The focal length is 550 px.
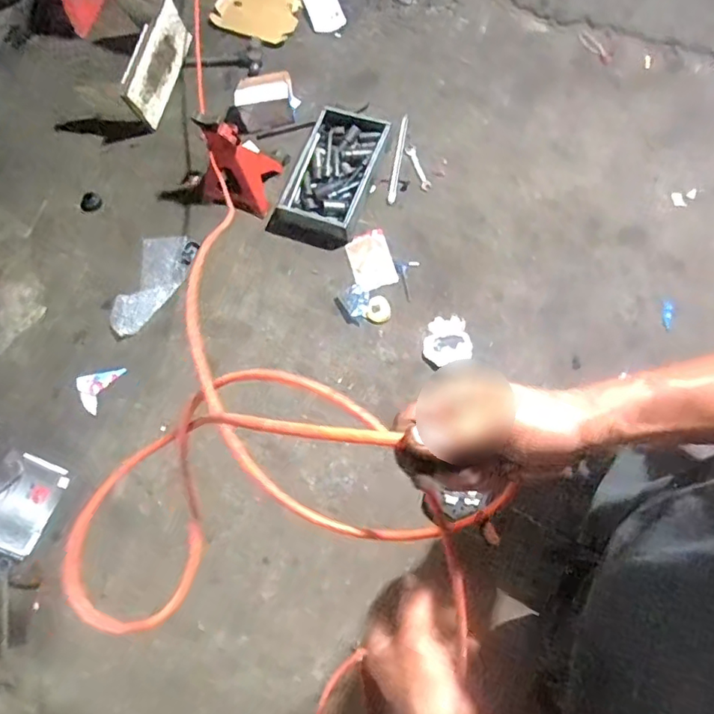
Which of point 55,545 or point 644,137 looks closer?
point 55,545

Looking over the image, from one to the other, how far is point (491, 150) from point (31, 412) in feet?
4.57

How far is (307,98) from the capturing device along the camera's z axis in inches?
62.65

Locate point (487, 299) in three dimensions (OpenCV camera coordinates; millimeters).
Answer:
(363, -159, 1538)

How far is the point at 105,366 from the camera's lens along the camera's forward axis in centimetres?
143.6

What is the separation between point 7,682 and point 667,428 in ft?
4.89

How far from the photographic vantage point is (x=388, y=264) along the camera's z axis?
1.47 metres

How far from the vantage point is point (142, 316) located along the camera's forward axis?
4.824 ft

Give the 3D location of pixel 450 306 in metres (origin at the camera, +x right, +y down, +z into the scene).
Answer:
(0.247, -0.134, 1.470)

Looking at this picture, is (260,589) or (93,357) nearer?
(260,589)

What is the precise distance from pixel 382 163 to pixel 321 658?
4.127 ft

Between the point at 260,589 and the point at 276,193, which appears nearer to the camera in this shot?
the point at 260,589

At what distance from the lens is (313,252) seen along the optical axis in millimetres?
1494

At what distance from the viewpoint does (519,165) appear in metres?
1.56

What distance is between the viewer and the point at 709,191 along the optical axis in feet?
4.78

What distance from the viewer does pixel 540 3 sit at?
5.053 feet

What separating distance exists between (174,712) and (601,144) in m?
1.82

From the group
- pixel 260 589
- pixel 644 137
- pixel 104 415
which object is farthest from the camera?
pixel 644 137

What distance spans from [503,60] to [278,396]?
118.5cm

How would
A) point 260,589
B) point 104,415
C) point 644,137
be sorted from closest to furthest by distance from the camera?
point 260,589
point 104,415
point 644,137

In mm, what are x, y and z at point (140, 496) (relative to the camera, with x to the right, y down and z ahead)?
(-531, 342, 1357)

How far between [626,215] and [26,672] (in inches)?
73.03

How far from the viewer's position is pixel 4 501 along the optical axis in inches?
51.21
